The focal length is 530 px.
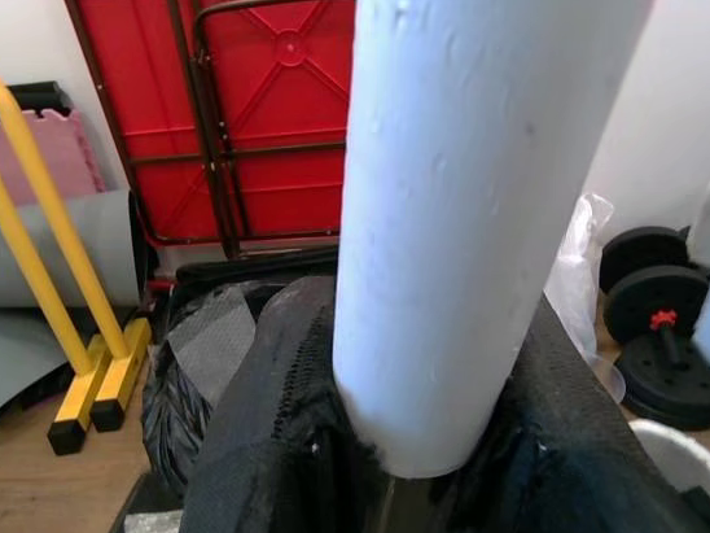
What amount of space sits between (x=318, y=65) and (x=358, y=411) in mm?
1015

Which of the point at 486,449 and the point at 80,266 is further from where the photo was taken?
the point at 80,266

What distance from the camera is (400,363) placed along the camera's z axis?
0.058 m

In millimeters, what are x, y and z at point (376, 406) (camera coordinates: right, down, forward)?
(2, 16, 60)

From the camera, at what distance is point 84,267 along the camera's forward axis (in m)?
1.020

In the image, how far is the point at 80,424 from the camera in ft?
3.332

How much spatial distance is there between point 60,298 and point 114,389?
224 mm

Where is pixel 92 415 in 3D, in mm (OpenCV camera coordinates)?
(-540, 307, 1047)

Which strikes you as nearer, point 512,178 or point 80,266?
point 512,178

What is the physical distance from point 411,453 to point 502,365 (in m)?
0.015

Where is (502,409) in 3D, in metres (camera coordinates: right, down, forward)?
(0.018, 0.017, 0.064)

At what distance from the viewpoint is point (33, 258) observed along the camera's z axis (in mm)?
940

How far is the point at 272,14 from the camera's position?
951 millimetres

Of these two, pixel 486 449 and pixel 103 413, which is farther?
pixel 103 413

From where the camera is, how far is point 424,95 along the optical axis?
0.056 meters

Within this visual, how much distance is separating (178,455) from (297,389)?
77.4 centimetres

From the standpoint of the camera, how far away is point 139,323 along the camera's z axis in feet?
3.985

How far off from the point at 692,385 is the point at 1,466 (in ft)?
4.264

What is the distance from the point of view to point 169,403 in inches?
31.30

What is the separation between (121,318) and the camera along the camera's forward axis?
3.924 ft
